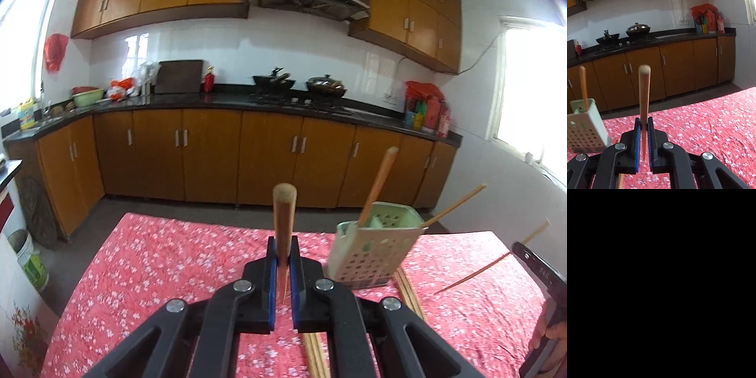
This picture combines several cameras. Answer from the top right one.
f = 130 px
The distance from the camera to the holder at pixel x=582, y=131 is 0.25 m.
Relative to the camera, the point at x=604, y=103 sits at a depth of 1.45 m.
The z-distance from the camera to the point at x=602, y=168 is 0.05 m.
